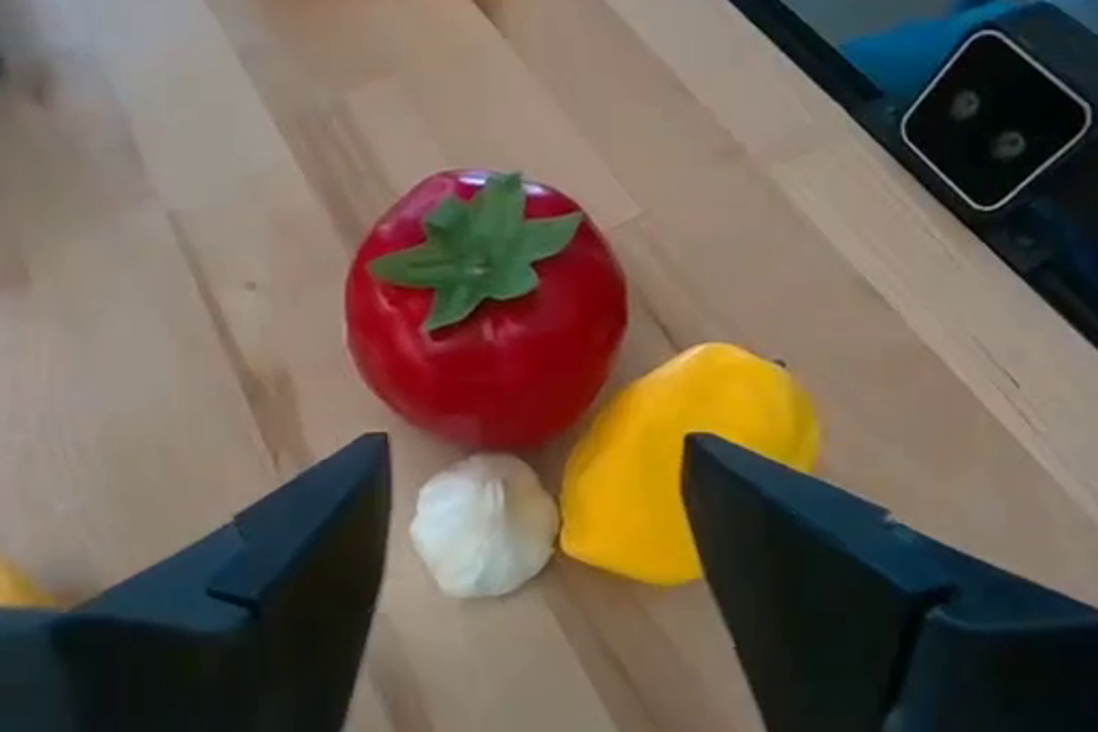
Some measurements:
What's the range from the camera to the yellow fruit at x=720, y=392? 15.5 cm
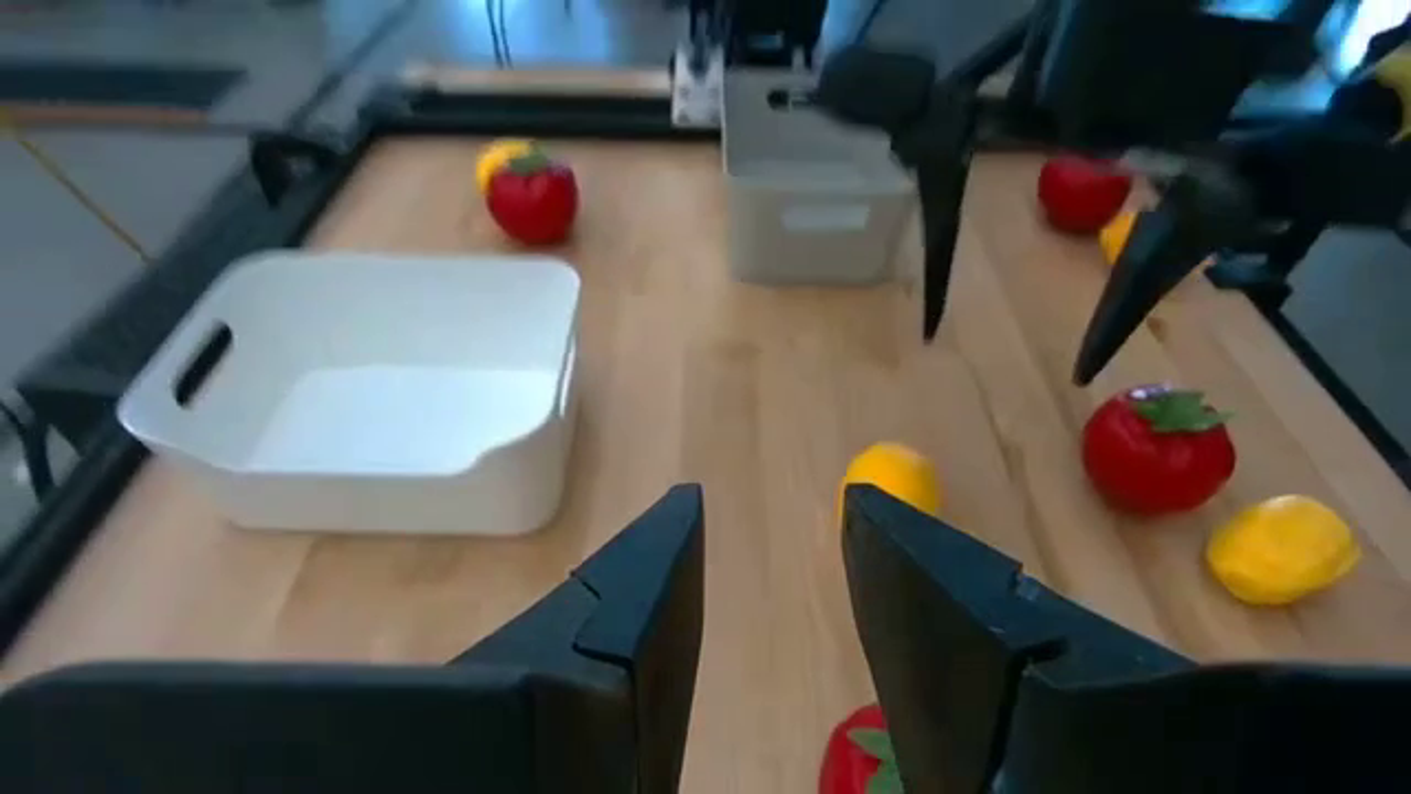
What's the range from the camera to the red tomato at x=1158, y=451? 35.2 cm
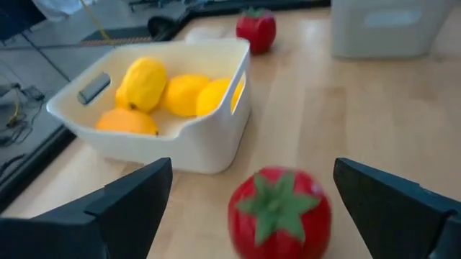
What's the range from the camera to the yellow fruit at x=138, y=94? 25.6 cm
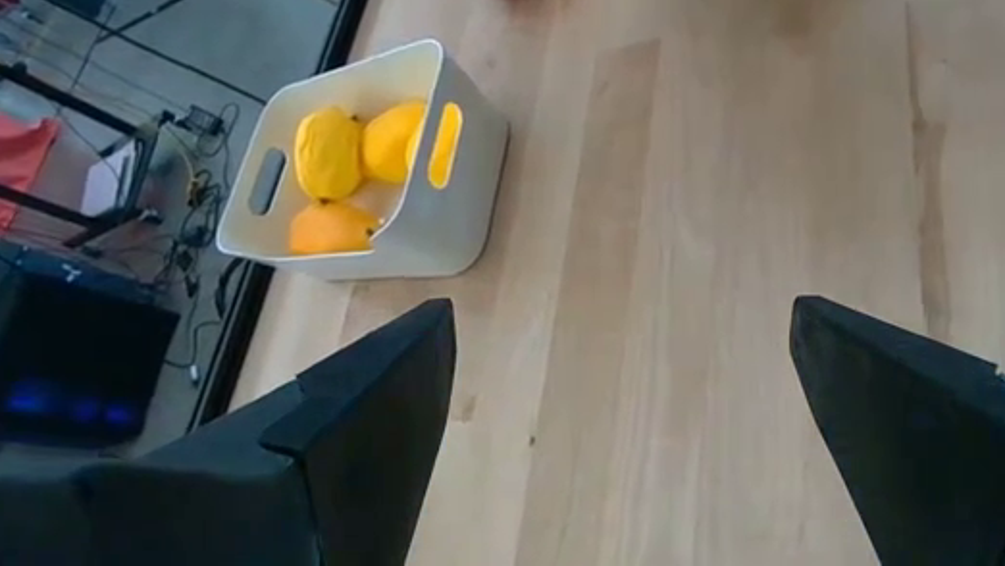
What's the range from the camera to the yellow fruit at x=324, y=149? 43.4 cm
